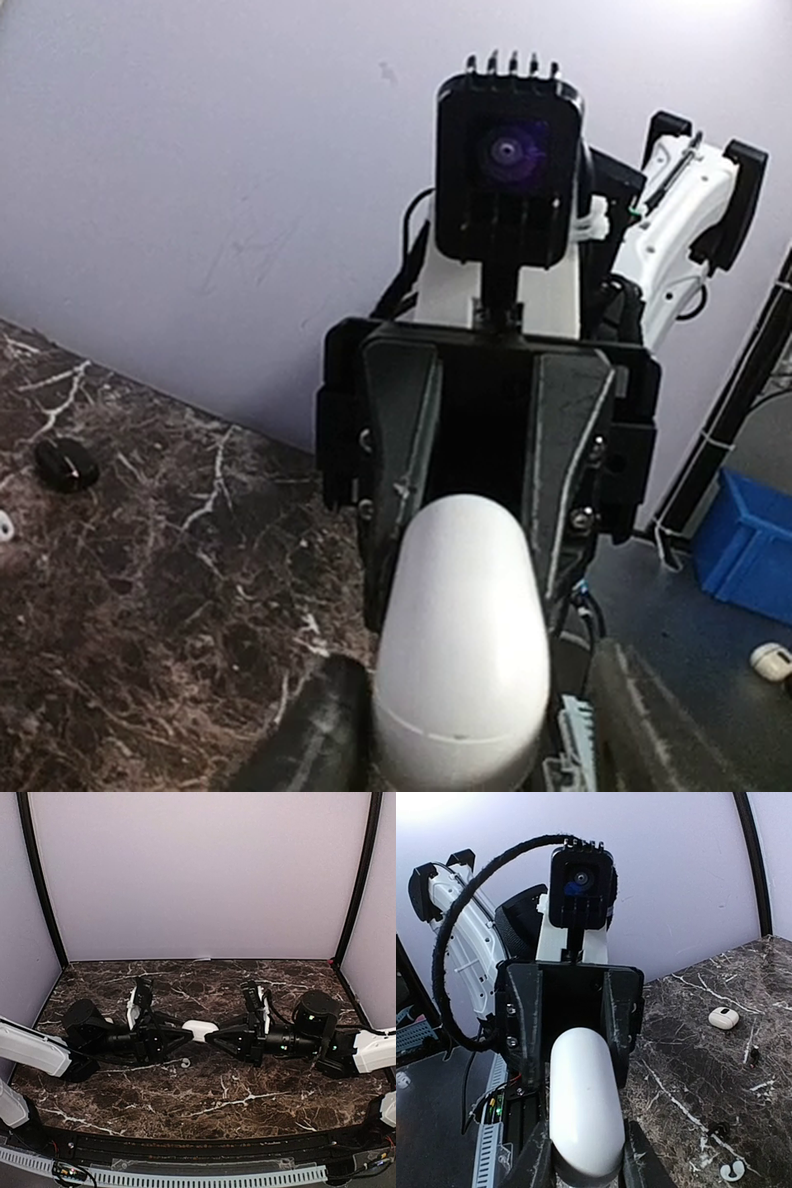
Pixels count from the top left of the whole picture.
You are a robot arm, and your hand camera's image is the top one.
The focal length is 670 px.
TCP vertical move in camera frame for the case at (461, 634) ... Up.
